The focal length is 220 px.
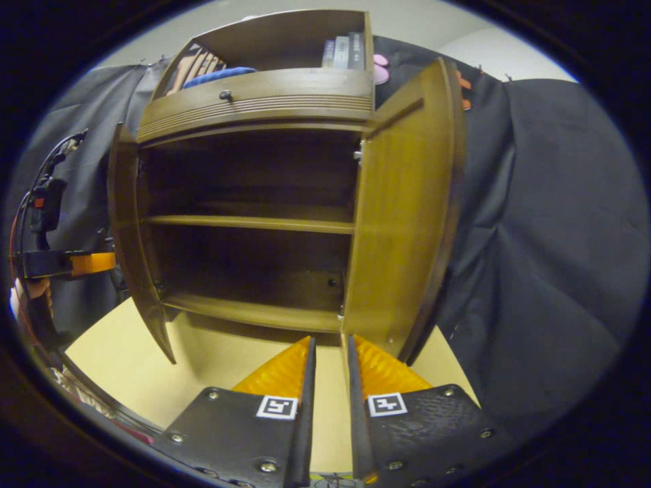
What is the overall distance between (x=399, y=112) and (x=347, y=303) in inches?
15.88

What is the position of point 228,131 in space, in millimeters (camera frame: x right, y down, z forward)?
(-189, -250, 336)

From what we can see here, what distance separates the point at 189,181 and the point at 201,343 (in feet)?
1.93

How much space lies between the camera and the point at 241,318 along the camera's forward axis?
0.54 metres

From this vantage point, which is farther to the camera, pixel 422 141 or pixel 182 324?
pixel 182 324

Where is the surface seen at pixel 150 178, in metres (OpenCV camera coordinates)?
(-0.451, -0.196, 0.399)

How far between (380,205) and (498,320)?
3.145ft

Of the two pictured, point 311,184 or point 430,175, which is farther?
point 311,184

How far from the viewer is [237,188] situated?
654 mm

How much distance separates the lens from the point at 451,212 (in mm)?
110

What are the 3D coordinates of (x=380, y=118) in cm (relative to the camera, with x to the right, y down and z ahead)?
(6.8, -18.0, 22.5)

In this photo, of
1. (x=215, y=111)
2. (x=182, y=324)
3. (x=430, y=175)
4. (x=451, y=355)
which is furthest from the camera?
(x=182, y=324)

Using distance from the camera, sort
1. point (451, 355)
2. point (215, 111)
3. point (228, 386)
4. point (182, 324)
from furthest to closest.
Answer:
point (182, 324)
point (451, 355)
point (228, 386)
point (215, 111)

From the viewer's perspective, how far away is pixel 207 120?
318mm

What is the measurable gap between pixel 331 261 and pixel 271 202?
34.7 cm

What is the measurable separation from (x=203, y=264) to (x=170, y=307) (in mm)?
246

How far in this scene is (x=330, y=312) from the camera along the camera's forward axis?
2.000ft

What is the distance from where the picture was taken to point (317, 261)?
83.6 cm

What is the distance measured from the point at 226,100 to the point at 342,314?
1.988 feet

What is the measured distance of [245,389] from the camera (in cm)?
7.7

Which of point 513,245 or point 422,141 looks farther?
point 513,245

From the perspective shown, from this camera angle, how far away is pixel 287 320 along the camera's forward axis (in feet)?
1.84

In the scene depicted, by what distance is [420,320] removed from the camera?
136 mm
